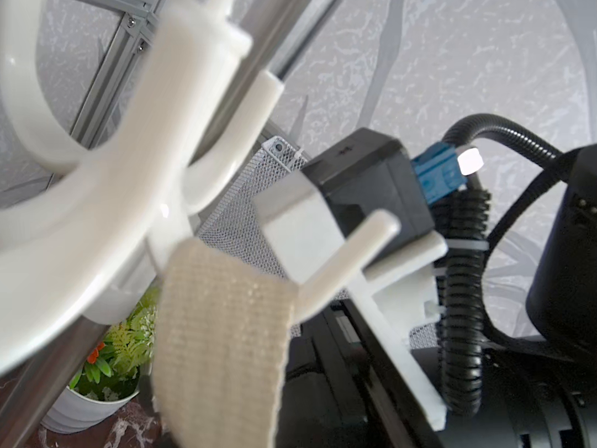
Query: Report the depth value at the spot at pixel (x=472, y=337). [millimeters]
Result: 130 millimeters, roughly.
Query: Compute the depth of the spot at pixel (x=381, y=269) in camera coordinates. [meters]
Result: Looks like 0.120 meters.
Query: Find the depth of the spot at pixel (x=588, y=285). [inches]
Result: Estimated at 5.6 inches.
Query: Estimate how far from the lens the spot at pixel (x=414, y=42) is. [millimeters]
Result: About 531 millimeters from the camera.
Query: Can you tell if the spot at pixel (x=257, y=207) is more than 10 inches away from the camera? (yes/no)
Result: no
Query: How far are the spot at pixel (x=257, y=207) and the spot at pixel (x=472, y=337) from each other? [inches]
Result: Roughly 3.1 inches in a straight line.
